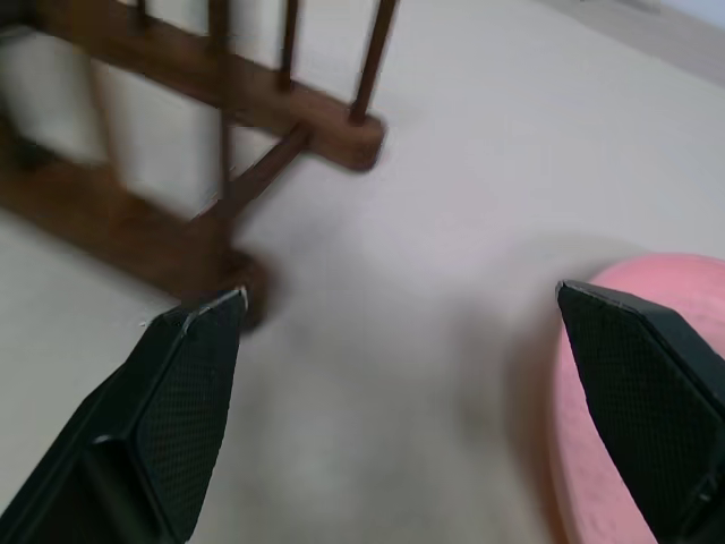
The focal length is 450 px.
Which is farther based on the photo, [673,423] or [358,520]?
[358,520]

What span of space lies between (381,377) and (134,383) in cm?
9.4

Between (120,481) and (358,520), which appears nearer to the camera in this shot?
(120,481)

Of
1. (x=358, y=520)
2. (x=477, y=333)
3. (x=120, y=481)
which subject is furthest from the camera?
(x=477, y=333)

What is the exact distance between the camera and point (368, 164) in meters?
0.209

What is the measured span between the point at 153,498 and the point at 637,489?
0.076 m

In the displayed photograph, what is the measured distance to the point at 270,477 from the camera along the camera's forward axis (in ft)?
0.381

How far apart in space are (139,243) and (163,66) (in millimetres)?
106

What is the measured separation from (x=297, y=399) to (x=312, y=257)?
5.6cm

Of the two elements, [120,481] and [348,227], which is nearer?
[120,481]

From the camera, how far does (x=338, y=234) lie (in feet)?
0.593

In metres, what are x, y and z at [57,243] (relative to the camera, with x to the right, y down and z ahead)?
(-0.100, -0.009, 0.147)

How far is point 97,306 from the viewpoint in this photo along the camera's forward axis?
13.7cm

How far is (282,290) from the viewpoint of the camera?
157mm

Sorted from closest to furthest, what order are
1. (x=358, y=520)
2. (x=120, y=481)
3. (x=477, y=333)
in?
(x=120, y=481) < (x=358, y=520) < (x=477, y=333)

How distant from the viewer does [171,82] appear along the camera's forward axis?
0.680ft

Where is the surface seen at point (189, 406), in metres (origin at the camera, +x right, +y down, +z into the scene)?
(-0.027, 0.022, 0.071)

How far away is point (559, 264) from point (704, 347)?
0.438 feet

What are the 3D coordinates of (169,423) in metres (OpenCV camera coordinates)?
(-0.027, 0.022, 0.065)

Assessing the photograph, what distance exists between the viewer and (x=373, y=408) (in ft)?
0.455

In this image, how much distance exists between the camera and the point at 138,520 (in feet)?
0.201

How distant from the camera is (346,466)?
12.6cm

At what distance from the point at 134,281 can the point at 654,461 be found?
0.143 meters
